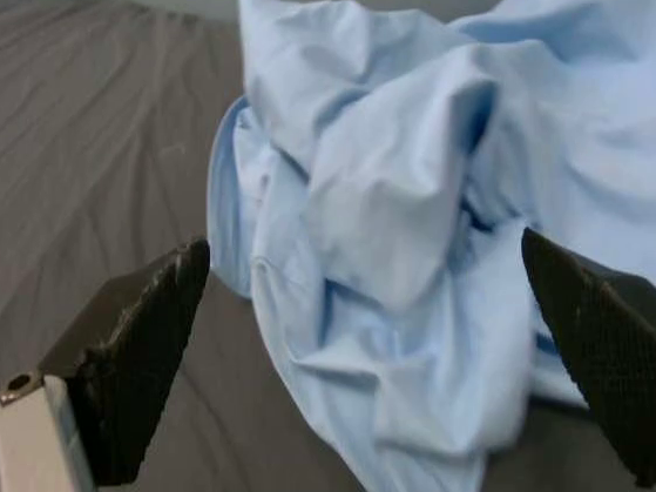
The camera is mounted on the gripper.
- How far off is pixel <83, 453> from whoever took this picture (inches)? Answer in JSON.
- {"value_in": 2.7}
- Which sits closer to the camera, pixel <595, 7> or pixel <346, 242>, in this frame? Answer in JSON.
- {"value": "pixel <346, 242>"}
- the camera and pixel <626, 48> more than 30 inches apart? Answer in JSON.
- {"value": false}
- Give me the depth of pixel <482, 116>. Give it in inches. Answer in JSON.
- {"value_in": 10.0}
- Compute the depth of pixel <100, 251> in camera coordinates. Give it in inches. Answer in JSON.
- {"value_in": 15.6}
